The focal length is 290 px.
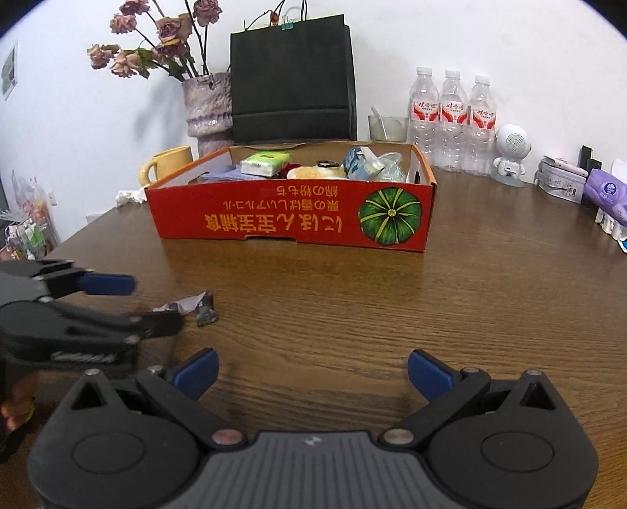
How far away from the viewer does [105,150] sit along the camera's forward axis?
80.8 cm

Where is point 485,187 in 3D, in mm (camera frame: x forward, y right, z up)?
(464, 324, 180)

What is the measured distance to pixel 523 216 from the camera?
0.354 meters

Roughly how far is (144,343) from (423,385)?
0.195 meters

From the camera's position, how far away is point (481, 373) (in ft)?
0.267

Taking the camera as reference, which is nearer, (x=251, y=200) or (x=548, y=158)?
(x=251, y=200)

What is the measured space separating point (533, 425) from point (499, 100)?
68.1 centimetres

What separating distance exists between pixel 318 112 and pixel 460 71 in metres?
0.329

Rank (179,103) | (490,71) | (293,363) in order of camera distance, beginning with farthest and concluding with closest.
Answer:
(179,103), (490,71), (293,363)

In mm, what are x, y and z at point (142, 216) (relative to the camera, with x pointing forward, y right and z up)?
(430, -296, 113)

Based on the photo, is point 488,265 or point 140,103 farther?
point 140,103

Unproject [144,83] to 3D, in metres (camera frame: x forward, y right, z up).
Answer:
(0.627, -0.525, 0.612)

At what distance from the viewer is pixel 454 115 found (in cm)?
46.4

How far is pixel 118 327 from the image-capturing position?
0.136 metres

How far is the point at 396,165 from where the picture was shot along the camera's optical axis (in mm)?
332

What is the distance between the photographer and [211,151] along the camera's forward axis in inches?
23.81

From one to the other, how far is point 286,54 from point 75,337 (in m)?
0.578

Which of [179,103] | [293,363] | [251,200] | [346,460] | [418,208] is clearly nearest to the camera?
[346,460]

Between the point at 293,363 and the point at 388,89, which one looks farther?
the point at 388,89

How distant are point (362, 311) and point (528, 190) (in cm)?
53.0

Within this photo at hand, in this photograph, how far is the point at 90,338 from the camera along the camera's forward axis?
11.5cm

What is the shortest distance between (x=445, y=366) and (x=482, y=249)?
22.6 centimetres
